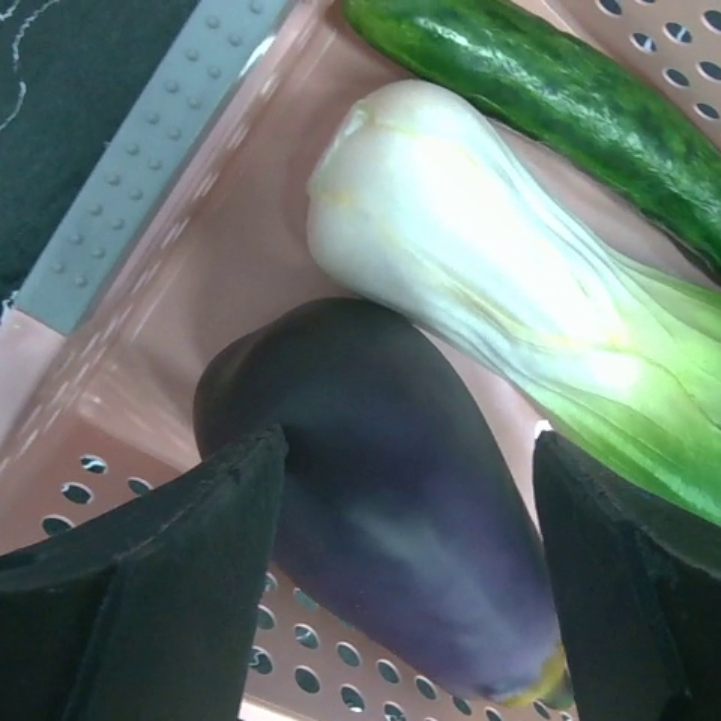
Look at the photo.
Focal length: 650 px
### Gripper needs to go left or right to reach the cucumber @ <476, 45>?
right

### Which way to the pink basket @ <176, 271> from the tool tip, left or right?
left

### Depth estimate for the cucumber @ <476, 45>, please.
0.166 m

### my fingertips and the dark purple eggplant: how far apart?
0.022 m

